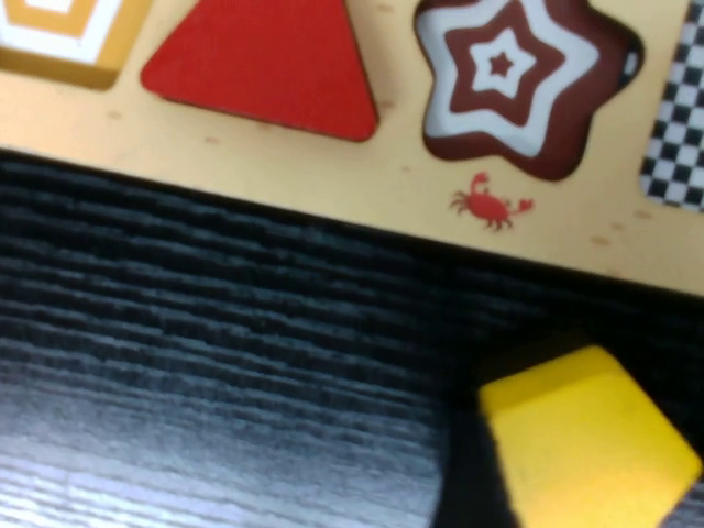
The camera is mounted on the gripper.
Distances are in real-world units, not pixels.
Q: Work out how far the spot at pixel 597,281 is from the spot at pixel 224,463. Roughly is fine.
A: 3 inches.
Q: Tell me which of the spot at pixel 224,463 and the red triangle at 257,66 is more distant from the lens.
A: The spot at pixel 224,463.
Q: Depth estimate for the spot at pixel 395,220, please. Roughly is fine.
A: 4 inches.
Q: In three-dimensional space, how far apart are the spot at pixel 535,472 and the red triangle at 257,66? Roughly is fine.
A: 3 inches.
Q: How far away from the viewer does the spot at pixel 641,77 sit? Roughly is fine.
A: 4 inches.
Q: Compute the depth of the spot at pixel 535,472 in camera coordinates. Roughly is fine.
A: 4 inches.
